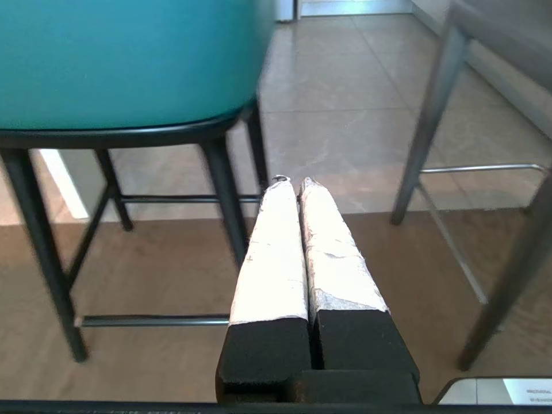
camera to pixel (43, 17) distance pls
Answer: About 28.3 centimetres.
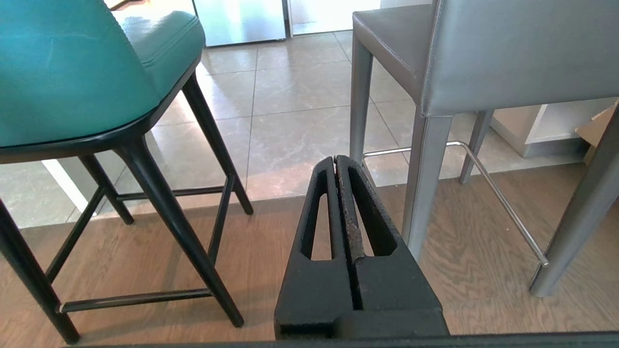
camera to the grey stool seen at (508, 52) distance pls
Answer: About 37.0 centimetres.
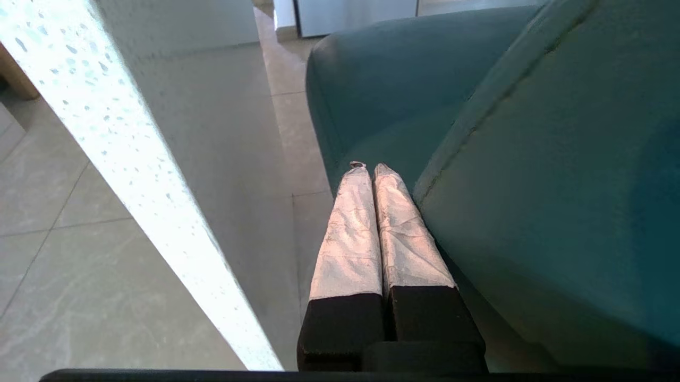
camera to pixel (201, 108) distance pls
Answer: About 25.5 centimetres.
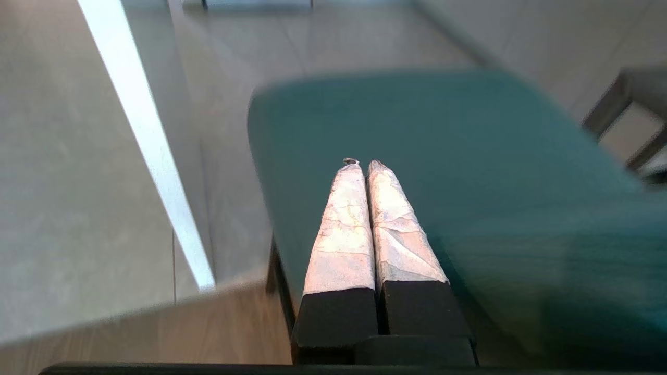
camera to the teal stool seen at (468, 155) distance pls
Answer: About 39.5 centimetres.
